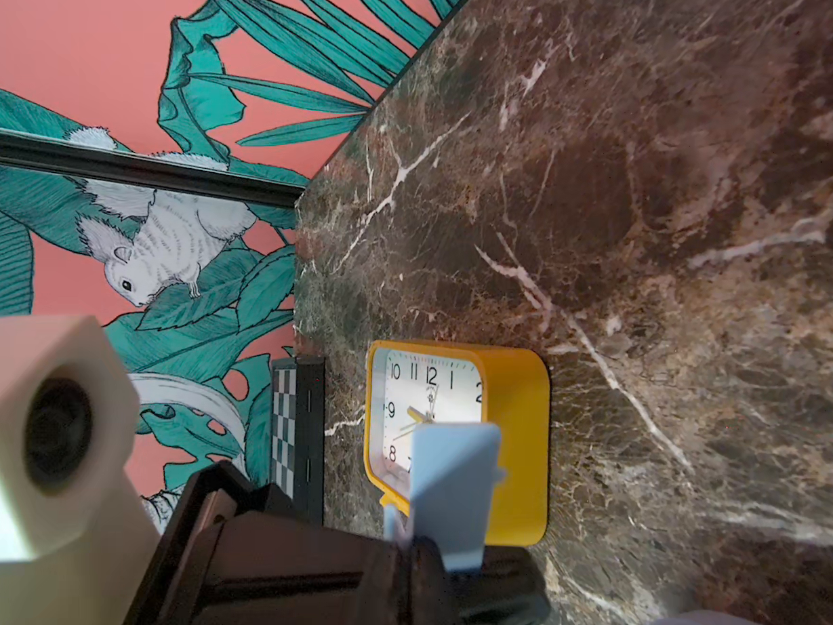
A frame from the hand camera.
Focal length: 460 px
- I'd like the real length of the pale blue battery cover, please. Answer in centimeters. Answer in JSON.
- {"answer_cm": 3.2}
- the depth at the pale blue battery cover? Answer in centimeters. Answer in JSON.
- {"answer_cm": 9.2}
